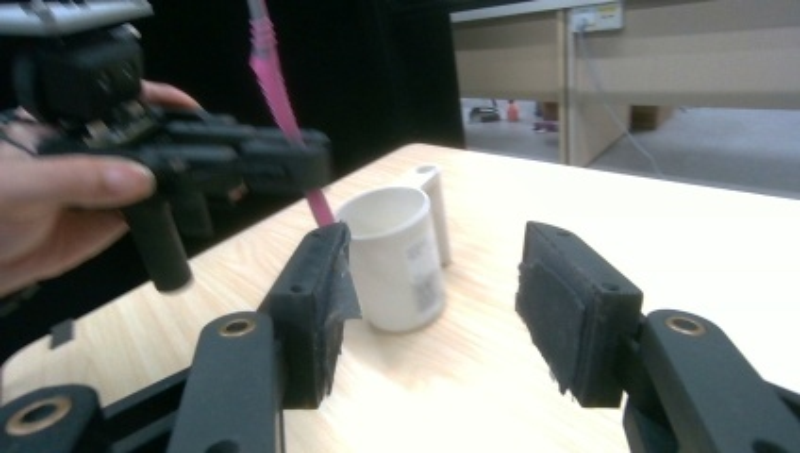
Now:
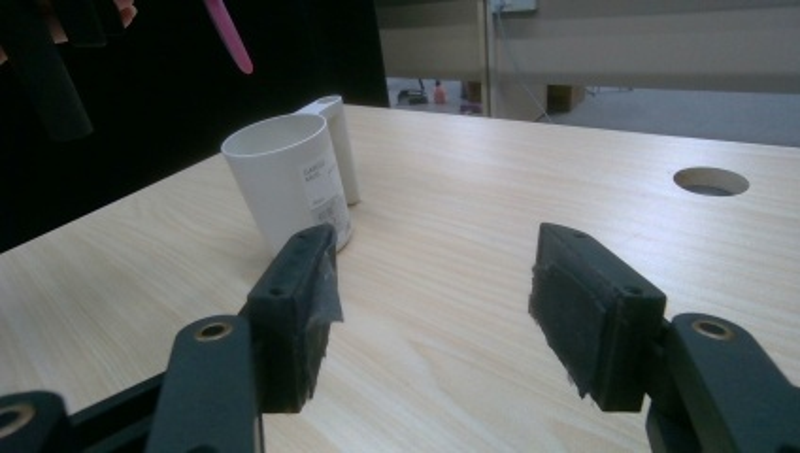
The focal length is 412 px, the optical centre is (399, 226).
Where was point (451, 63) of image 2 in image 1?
[528, 83]
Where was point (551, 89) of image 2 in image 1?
[636, 108]
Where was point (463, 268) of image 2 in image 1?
hidden
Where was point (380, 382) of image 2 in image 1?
out of view
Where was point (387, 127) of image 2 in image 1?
[472, 174]
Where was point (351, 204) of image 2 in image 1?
[443, 266]
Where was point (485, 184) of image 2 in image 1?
hidden
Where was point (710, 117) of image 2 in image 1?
out of view
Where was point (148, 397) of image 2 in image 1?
on the gripper
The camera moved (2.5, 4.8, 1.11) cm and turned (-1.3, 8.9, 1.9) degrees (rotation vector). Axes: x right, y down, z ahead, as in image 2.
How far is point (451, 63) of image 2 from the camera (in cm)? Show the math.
Same point in image 1: (528, 83)
Lens distortion: small
Corrected for the turn = (528, 83) rotated by (1.3, -8.9, -1.9) degrees = (456, 75)
Disparity in y = 75 - 63 = 12 px
Pixels from centre = 75 - 226 = -151 px
Depth = (focal length * move down - pixels from centre * move ahead) / disparity = (412 * 4.8 - (-151) * 1.11) / 12 = (1977.6 - (-167.61)) / 12 = 2145.21 / 12 = 178.8 cm
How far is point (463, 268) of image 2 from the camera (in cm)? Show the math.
Same point in image 1: hidden, so can't triangulate
Depth ~ 28.7 cm
